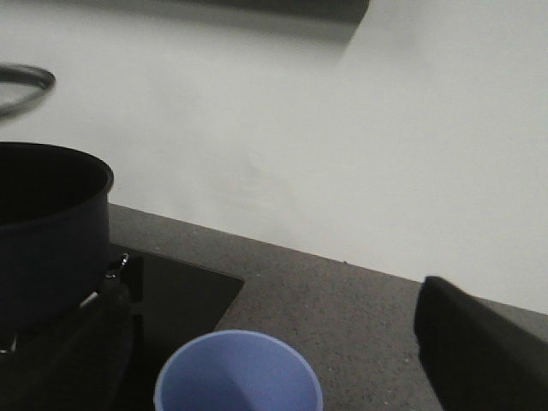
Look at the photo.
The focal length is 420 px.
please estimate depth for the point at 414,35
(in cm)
43.5 cm

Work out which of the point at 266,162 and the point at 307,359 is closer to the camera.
the point at 307,359

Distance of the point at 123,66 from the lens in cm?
54.4 cm

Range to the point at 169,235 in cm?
56.3 cm

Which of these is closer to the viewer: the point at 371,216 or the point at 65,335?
the point at 65,335

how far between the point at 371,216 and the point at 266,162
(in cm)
14.7 cm

